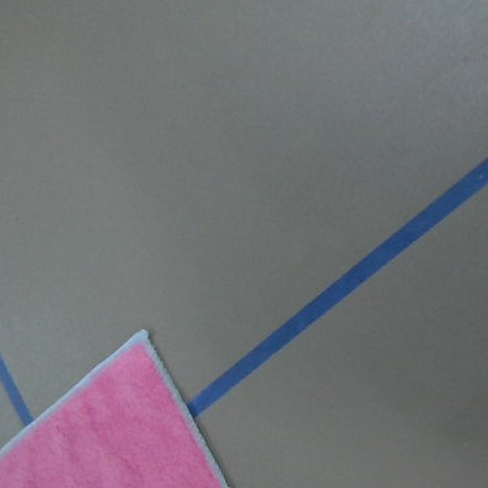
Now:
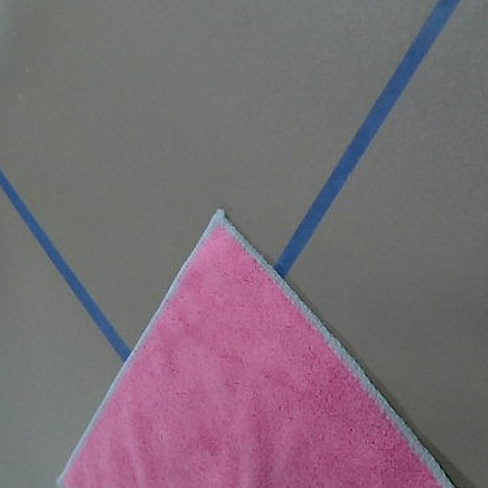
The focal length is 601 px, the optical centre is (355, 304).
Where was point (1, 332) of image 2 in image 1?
out of view
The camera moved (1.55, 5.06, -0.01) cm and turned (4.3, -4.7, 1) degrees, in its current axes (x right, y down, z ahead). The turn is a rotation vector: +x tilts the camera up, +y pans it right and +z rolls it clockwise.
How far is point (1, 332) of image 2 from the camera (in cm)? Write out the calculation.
Match in image 1: out of view, so can't triangulate
Estimated depth ≈ 48.8 cm
